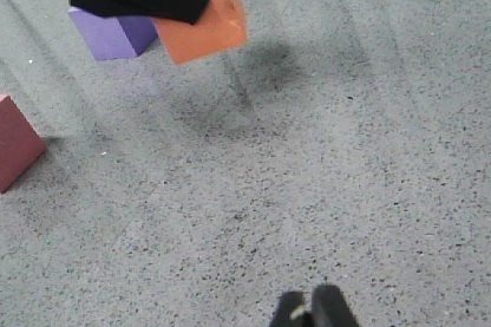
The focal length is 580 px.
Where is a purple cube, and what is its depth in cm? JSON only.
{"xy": [116, 37], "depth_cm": 61.1}
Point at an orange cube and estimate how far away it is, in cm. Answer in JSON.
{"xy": [218, 31], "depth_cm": 42.9}
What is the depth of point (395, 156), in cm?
37.7
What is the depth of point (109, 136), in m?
0.504
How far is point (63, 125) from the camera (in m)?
0.544
